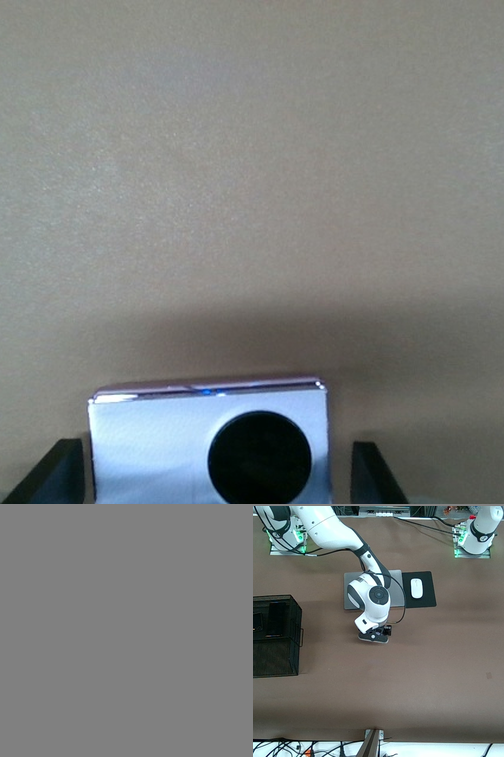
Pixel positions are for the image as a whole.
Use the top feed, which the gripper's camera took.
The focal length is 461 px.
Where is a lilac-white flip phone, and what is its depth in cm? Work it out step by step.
Pixel: (210, 475)
Edge pixels: (93, 479), (329, 472)
Apparent span = sqrt((329 - 93)^2 + (479 - 472)^2) = 236 px
True span ≈ 7.4 cm
Depth = focal length * true span / apparent span = 461 * 7.4 / 236 = 14.5 cm
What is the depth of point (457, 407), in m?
0.162
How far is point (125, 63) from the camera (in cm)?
15.4
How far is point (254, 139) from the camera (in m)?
0.156
